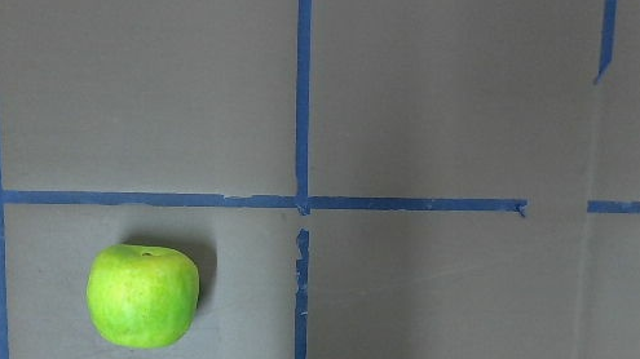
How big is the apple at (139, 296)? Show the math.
True size: about 7.7 cm
Edges: (86, 292), (197, 301)
Size in pixels = sqrt((197 - 86)^2 + (301 - 292)^2) = 111 px
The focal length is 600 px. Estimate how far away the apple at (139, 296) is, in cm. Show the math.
Depth = focal length * true size / size in pixels = 600 * 7.7 / 111 = 41.6 cm
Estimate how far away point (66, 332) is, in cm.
48.4
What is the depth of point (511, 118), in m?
0.483
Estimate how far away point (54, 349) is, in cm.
48.5
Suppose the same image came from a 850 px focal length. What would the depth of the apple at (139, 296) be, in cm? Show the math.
Depth = focal length * true size / size in pixels = 850 * 7.7 / 111 = 59.0 cm
